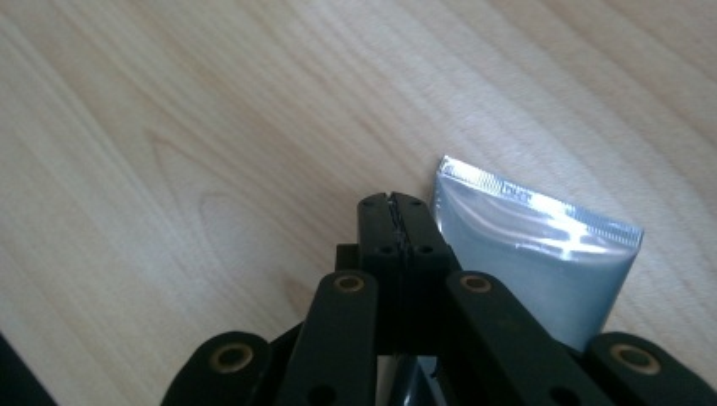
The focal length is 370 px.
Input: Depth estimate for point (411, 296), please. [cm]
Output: Somewhere near 7.7 centimetres.
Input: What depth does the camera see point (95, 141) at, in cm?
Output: Approximately 13.6 centimetres.
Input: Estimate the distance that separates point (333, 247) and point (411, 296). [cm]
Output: Roughly 5.0 centimetres in a straight line.
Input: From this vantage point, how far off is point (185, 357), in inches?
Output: It's about 5.2 inches away.
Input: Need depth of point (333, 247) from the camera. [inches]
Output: The depth is 4.8 inches.
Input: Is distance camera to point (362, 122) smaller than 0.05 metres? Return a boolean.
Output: False
